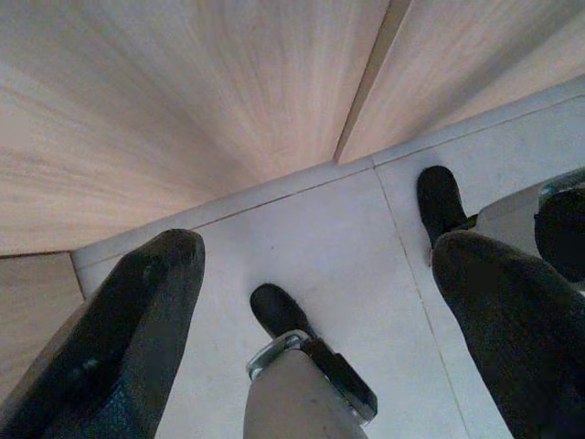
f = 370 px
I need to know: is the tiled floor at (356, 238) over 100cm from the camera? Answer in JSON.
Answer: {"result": false}
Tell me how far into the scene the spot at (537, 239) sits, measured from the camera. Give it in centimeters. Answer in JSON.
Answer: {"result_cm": 33.0}
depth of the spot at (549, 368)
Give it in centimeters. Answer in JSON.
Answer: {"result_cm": 6.1}
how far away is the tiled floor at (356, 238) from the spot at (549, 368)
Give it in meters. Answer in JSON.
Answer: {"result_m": 0.604}
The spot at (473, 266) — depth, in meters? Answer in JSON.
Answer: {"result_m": 0.085}
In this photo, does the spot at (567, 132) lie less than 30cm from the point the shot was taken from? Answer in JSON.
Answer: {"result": false}
